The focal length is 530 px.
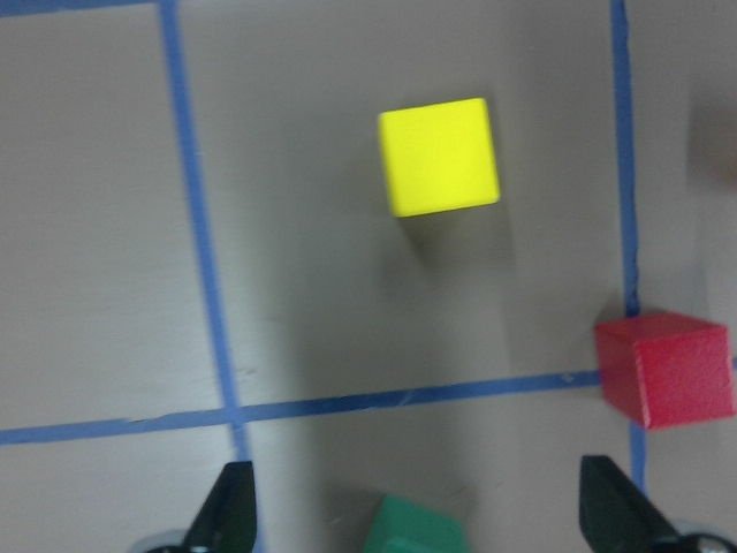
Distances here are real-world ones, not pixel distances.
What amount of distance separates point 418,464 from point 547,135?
207 millimetres

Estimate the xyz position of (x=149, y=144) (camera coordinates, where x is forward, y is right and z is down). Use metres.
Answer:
(0.295, -0.123, -0.074)

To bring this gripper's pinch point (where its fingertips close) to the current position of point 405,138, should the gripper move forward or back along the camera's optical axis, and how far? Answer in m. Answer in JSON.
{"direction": "forward", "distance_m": 0.091}

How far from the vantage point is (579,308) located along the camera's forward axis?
1.028 feet

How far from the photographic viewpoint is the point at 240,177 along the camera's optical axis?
0.981ft

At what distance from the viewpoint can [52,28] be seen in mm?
286

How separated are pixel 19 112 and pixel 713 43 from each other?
1.265 feet

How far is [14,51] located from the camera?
0.287m

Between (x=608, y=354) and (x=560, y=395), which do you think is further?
(x=560, y=395)

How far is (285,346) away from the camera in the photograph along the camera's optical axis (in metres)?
0.312

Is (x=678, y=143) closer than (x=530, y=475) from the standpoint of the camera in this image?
Yes

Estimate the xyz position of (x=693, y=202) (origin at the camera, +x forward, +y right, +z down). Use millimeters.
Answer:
(307, 185, -44)

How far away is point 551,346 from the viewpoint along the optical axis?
31.6 cm

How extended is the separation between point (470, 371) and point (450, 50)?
0.598ft

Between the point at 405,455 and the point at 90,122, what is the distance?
10.31 inches

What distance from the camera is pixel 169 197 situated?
0.299 metres

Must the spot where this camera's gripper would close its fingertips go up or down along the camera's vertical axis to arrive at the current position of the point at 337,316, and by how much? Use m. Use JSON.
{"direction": "up", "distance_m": 0.036}

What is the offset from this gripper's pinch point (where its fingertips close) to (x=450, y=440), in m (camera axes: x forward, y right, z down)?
(0.161, 0.035, 0.040)

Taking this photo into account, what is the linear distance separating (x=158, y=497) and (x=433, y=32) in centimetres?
31.3

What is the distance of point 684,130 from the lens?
0.988ft

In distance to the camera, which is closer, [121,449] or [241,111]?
[241,111]

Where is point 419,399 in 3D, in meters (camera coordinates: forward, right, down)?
(0.318, 0.029, 0.072)

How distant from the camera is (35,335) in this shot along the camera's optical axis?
308mm

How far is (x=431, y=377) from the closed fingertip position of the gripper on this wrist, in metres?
0.157
